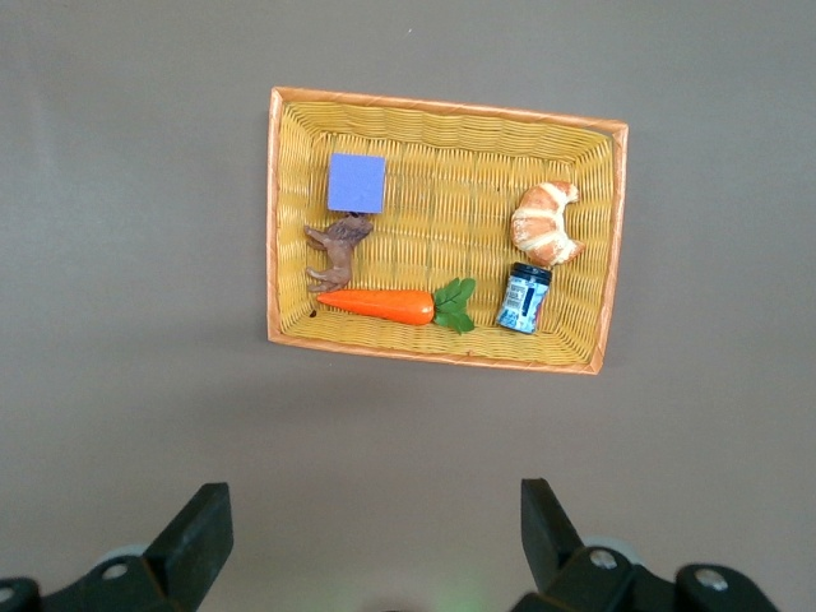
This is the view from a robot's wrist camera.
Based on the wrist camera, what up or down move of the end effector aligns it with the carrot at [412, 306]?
Up: 0.012 meters.

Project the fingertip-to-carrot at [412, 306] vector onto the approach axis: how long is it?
0.430 meters.

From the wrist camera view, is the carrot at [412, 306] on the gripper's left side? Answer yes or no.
No.

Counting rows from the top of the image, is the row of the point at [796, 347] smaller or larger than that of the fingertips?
Smaller.

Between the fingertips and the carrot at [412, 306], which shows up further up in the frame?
The carrot at [412, 306].

